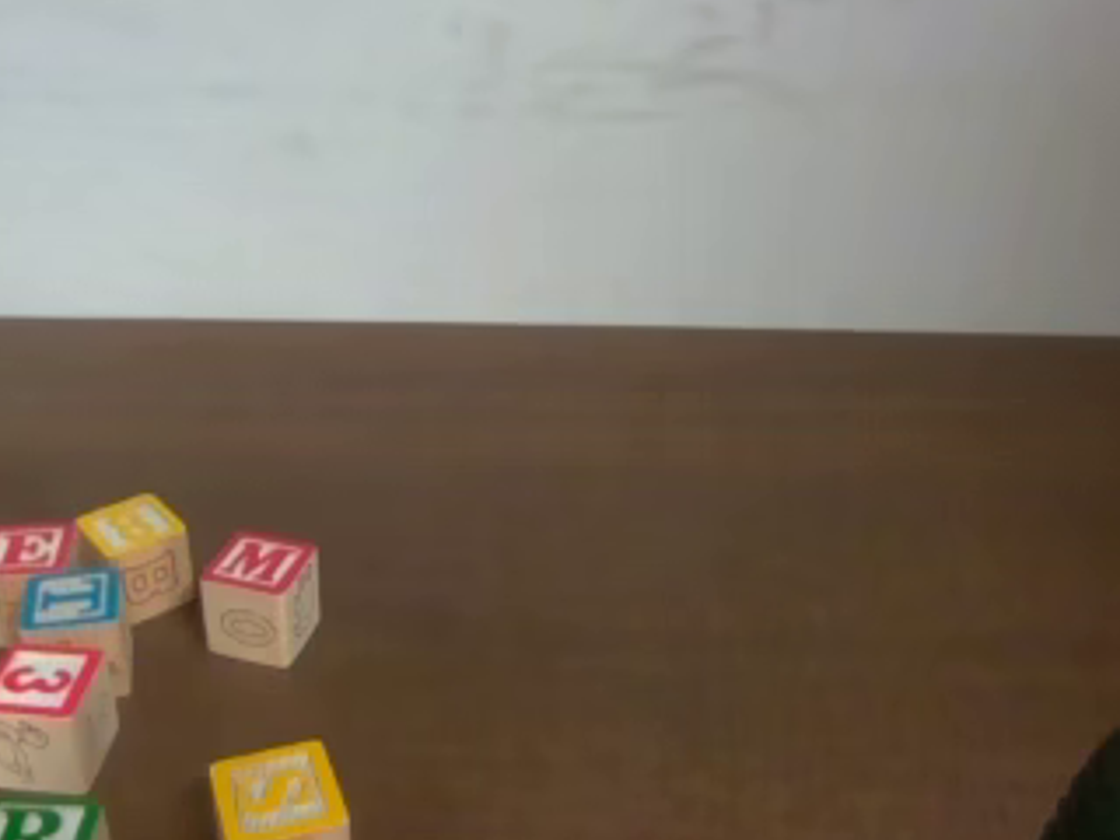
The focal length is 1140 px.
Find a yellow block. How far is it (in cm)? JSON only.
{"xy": [278, 792], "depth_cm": 28.9}
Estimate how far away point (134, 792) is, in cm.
33.1
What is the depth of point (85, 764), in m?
0.327
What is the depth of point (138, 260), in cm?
62.3
